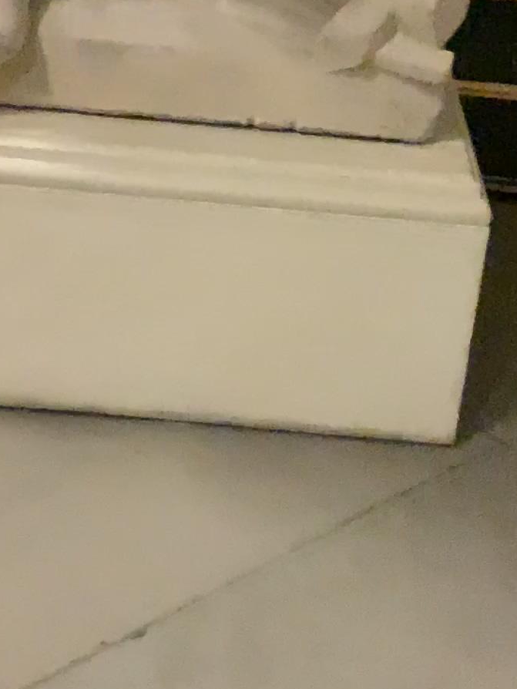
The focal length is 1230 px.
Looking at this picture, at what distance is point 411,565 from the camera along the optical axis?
187 cm

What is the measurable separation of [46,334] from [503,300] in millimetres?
1075

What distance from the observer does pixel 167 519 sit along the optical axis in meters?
1.94

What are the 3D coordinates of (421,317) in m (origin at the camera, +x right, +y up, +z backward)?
(0.27, 0.05, -2.05)

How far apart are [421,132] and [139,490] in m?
0.75

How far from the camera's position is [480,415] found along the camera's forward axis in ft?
7.39

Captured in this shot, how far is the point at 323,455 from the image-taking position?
2103mm

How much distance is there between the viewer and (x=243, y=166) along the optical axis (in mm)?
1963

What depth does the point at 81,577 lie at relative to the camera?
70.9 inches

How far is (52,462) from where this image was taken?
2.05 metres

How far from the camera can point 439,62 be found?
2039 mm

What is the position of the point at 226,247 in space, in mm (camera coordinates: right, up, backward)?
(-54, 159, -2010)

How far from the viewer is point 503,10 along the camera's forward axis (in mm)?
3152

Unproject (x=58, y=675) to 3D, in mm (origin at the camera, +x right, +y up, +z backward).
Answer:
(-258, -426, -1619)
